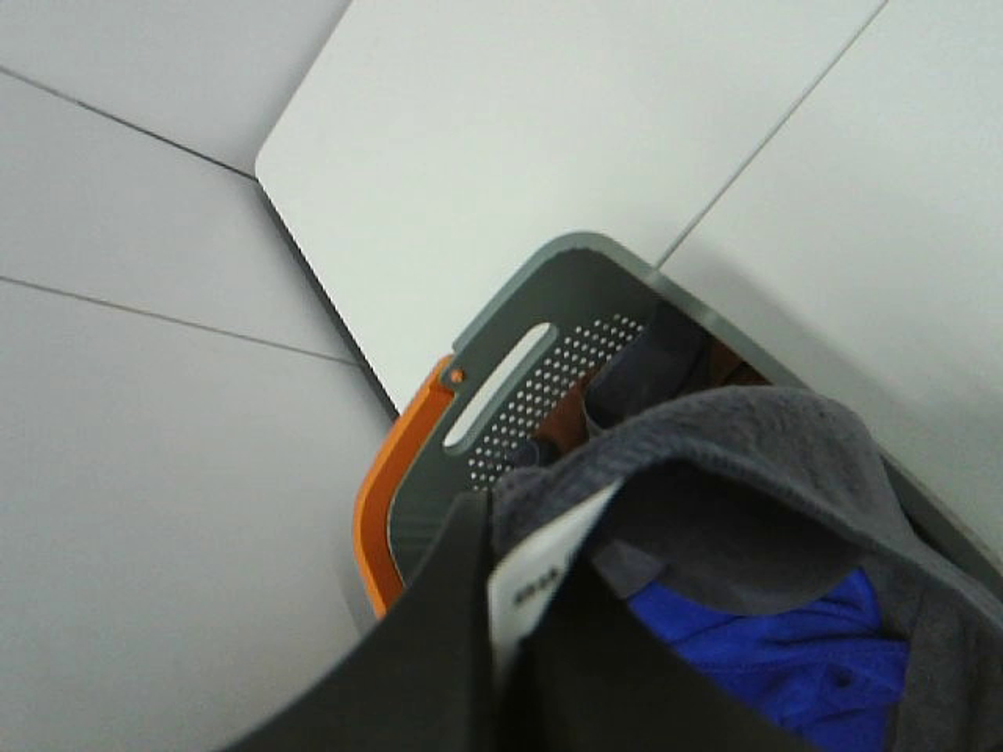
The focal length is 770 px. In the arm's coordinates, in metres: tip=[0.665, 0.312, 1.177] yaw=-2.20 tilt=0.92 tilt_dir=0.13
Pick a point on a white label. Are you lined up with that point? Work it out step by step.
White label: pixel (550, 567)
Spot straight below the gripper: (1000, 548)
Error right in the picture ≈ 0.024 m (measured parallel to the ground, though from here the point appears left of the landing spot)
Error up in the picture ≈ -0.002 m
Picture right, in the arm's axes = (cos(yaw), sin(yaw)) = (cos(-2.20), sin(-2.20)) = (-0.589, -0.808)
Picture up, in the arm's axes = (-sin(yaw), cos(yaw)) = (0.808, -0.589)
Move = error right × picture right + error up × picture up = 0.024 × (-0.589, -0.808) + (-0.002) × (0.808, -0.589) = (-0.016, -0.018) m
Target = tip + move = (0.665, 0.312) + (-0.016, -0.018) = (0.649, 0.294) m
Distance to move = √((-0.016)² + (-0.018)²) = 0.024 m
Lined up (within 0.02 m)? 0.024 ≥ 0.02, so no
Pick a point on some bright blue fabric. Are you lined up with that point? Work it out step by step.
Bright blue fabric: pixel (782, 657)
Spot straight below the gripper: (1000, 548)
Error right in the picture ≈ -0.098 m
Error up in the picture ≈ -0.059 m
Picture right, in the arm's axes = (cos(yaw), sin(yaw)) = (cos(-2.20), sin(-2.20)) = (-0.589, -0.808)
Picture up, in the arm's axes = (-sin(yaw), cos(yaw)) = (0.808, -0.589)
Move = error right × picture right + error up × picture up = -0.098 × (-0.589, -0.808) + (-0.059) × (0.808, -0.589) = (0.010, 0.114) m
Target = tip + move = (0.665, 0.312) + (0.010, 0.114) = (0.675, 0.426) m
Distance to move = √(0.010² + 0.114²) = 0.114 m
Lined up (within 0.02 m)? 0.114 ≥ 0.02, so no
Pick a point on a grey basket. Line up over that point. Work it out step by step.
Grey basket: pixel (541, 296)
Spot straight below the gripper: (1000, 548)
Error right in the picture ≈ -0.189 m
Error up in the picture ≈ 0.143 m
Picture right, in the arm's axes = (cos(yaw), sin(yaw)) = (cos(-2.20), sin(-2.20)) = (-0.589, -0.808)
Picture up, in the arm's axes = (-sin(yaw), cos(yaw)) = (0.808, -0.589)
Move = error right × picture right + error up × picture up = -0.189 × (-0.589, -0.808) + 0.143 × (0.808, -0.589) = (0.227, 0.068) m
Target = tip + move = (0.665, 0.312) + (0.227, 0.068) = (0.892, 0.380) m
Distance to move = √(0.227² + 0.068²) = 0.237 m
Lined up already (within 0.02 m)? 0.237 ≥ 0.02, so no
